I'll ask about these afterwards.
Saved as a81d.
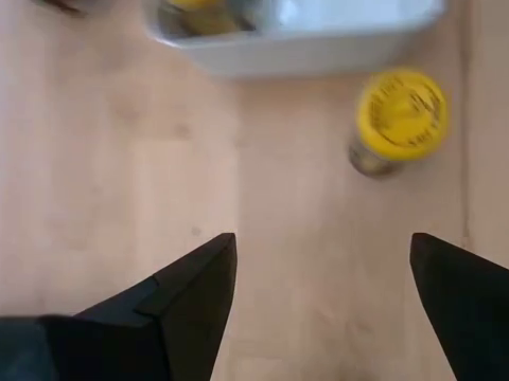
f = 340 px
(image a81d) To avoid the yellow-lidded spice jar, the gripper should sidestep left.
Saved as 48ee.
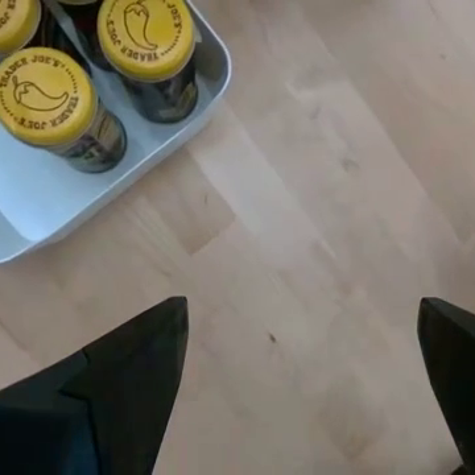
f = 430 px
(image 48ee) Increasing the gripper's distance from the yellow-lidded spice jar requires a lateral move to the right.
